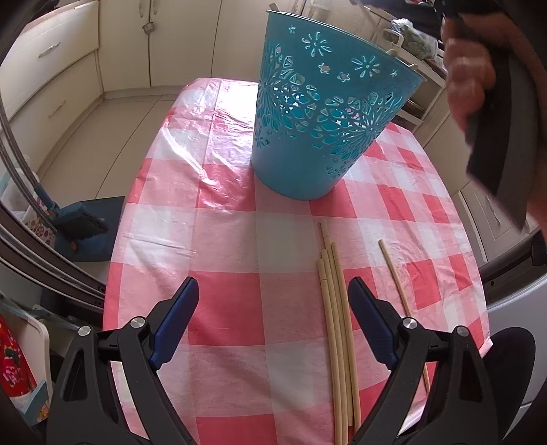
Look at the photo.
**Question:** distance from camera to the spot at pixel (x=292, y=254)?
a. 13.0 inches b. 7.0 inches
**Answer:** b

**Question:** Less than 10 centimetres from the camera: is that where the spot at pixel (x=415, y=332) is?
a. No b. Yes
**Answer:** b

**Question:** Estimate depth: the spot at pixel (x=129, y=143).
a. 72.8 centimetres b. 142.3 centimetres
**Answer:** a

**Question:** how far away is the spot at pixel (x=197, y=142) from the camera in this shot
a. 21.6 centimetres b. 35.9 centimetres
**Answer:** a

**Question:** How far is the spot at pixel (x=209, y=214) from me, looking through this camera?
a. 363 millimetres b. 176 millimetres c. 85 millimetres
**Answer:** b

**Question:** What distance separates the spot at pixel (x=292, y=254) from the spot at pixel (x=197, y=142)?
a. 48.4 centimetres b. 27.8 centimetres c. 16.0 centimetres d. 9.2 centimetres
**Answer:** c

